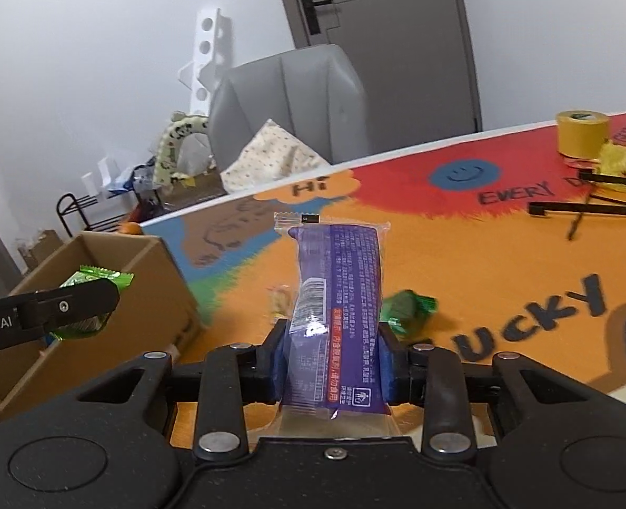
* **depth at pixel [238, 48]:** 1.73m
* **pixel [0, 248] distance from lens:** 2.21m
* **camera range gap pixel [324, 141] over pixel [104, 306]:** 0.94m
* **pixel [36, 94] z distance from camera:** 1.78m
* **depth reading for pixel [503, 312]:** 0.28m
* **measured distance pixel [324, 141] to pixel [503, 312]:** 0.90m
* **camera depth of pixel [475, 51]:** 1.66m
